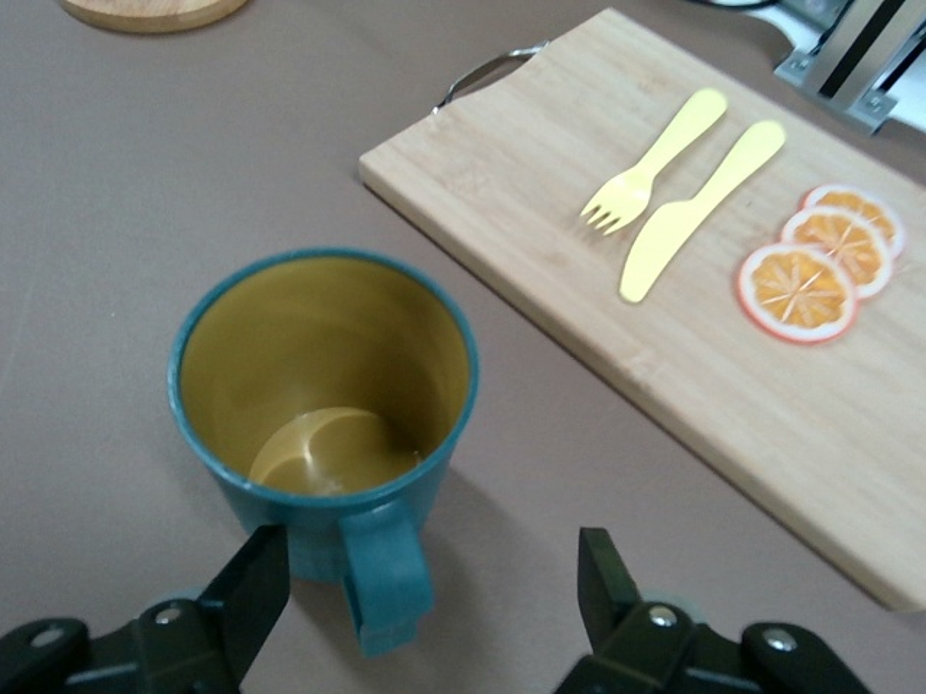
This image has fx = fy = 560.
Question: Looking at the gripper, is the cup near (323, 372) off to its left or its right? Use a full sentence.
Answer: The cup near (323, 372) lies to the gripper's left.

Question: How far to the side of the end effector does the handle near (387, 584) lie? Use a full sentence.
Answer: The side-to-side move that centers the gripper on the handle near (387, 584) is 0.4 inches left.

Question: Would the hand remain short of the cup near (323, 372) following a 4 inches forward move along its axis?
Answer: no

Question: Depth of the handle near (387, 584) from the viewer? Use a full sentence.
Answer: The handle near (387, 584) is at a depth of 5.5 inches.

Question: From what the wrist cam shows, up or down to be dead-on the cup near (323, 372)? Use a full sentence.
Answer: In the camera picture, the jaws need to travel toward the cup near (323, 372) by going up.

